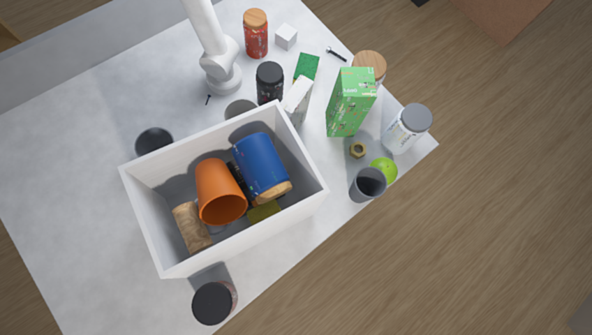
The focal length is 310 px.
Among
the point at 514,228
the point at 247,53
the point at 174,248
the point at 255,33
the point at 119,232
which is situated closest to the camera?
the point at 174,248

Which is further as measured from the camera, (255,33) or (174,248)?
(255,33)

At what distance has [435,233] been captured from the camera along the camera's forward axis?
1499mm

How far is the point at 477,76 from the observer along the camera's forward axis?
5.966 feet

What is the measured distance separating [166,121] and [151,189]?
22.6 centimetres

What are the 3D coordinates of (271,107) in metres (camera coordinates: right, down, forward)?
(-0.046, -0.113, 0.584)

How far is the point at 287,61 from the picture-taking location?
878mm

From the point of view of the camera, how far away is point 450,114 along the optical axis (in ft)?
5.64

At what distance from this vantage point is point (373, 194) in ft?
2.39

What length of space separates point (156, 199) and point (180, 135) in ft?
0.67

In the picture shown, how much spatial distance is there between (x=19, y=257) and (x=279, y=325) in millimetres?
1144

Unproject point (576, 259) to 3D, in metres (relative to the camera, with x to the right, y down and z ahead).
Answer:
(1.356, 0.448, 1.510)

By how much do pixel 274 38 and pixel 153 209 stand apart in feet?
1.86

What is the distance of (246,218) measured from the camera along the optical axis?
2.380 ft

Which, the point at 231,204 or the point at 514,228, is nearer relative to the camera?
the point at 231,204

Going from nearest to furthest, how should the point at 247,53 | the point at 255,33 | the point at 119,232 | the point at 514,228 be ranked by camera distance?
1. the point at 119,232
2. the point at 255,33
3. the point at 247,53
4. the point at 514,228

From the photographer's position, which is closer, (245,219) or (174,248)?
(174,248)

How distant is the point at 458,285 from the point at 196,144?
1.39 m

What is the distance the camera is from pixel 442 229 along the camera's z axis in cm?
150.8

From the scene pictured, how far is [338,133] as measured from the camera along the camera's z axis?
2.600ft

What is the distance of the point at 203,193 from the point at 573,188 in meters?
1.95

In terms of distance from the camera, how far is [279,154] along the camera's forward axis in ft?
2.50

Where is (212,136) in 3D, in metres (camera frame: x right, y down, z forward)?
(-0.153, -0.057, 0.573)
